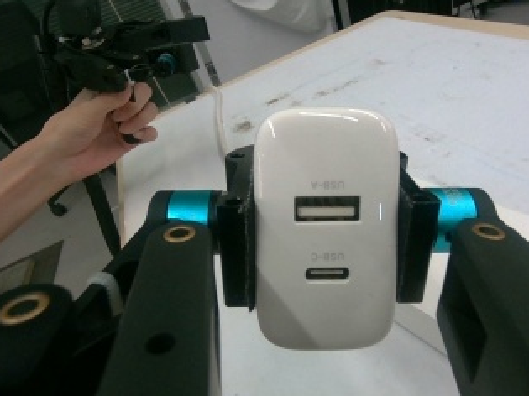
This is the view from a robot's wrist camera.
Measure the width of the white USB charger at <324, 224> from the image. Measure in cm.

3.3

Give the depth of the white USB charger at <324, 224> relative to the camera. Measure in cm.

8.9

In the real world, how long is the white USB charger at <324, 224> (cm)?

5.9

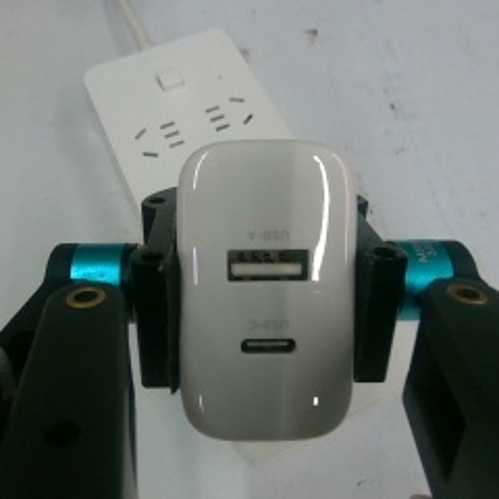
Measure the width of the white charger at <263, 302> from the image. Measure in cm.

3.4

Give the depth of the white charger at <263, 302> relative to the camera. Measure in cm.

9.0

In the real world, how long is the white charger at <263, 302> (cm)?

6.1

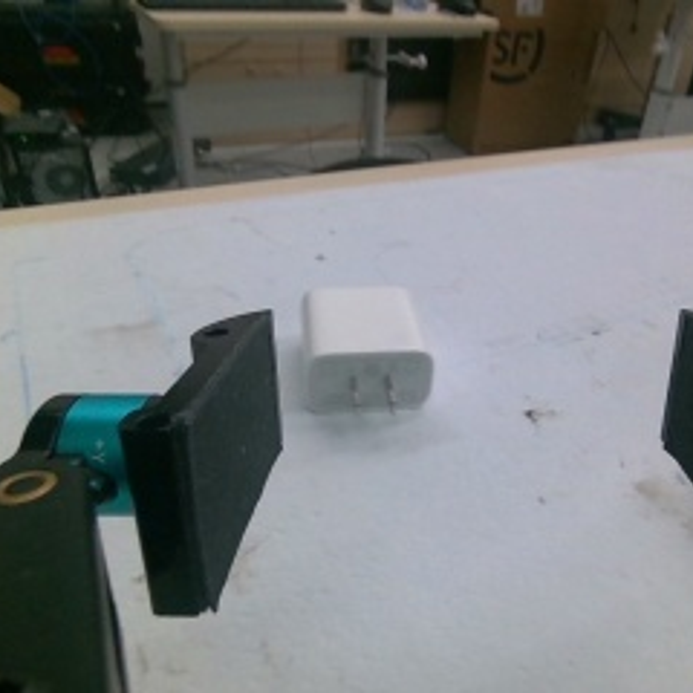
Measure the width of the charger at <368, 350> from the image. Measure in cm.

4.4

Give the depth of the cardboard box at <524, 67> relative to the camera. Measure in cm.

256.3

